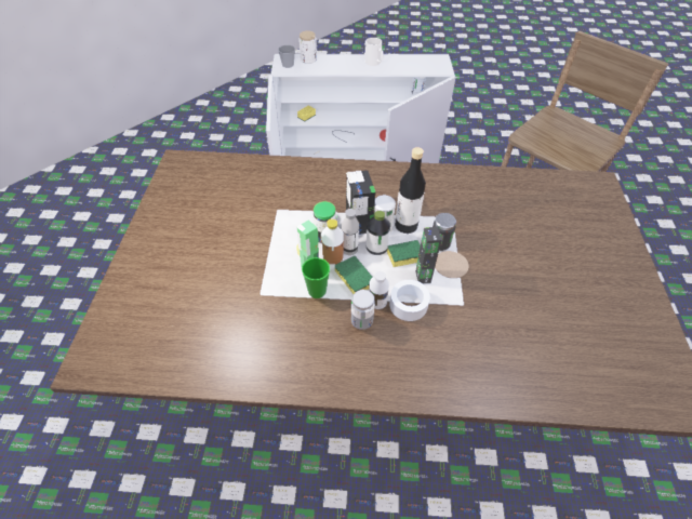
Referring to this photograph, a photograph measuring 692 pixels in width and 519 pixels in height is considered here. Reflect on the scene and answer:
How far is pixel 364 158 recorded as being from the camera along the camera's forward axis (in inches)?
107.80

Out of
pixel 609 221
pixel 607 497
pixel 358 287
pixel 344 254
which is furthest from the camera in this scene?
pixel 607 497

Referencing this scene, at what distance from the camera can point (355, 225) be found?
138.8cm

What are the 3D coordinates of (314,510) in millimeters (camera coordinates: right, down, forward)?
(-115, 904, 1719)

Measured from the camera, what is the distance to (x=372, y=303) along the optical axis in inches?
48.77

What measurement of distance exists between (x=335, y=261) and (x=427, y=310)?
1.003ft

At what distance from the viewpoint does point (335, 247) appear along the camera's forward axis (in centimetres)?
137.6

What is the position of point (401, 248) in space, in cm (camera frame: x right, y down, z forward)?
(16.9, -3.5, 145.5)

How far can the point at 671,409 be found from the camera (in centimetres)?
117.9

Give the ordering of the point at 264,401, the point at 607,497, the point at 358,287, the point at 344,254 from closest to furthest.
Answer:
the point at 264,401 < the point at 358,287 < the point at 344,254 < the point at 607,497

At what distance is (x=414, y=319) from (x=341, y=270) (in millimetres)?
257

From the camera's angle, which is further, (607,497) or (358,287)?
(607,497)

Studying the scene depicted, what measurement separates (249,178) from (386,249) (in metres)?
0.579

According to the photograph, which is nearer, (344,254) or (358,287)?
(358,287)

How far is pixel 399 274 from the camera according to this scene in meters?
1.435

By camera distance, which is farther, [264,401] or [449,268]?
[449,268]

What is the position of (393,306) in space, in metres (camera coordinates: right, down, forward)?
(0.131, 0.131, 1.329)

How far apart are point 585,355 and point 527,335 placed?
0.153 m

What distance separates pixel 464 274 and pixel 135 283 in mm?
975

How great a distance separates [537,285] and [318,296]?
25.55 inches

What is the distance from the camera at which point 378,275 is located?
1.278 meters

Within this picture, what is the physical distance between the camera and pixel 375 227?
139.8cm

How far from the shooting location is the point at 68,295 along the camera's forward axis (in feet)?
7.547
